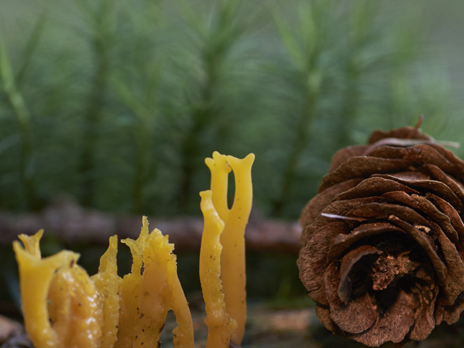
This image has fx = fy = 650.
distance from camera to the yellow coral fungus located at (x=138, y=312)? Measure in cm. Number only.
8.1
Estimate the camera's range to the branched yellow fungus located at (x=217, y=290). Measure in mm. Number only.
82
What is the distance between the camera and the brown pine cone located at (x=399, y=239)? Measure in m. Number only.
0.083
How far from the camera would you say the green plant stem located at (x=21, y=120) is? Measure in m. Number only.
0.123
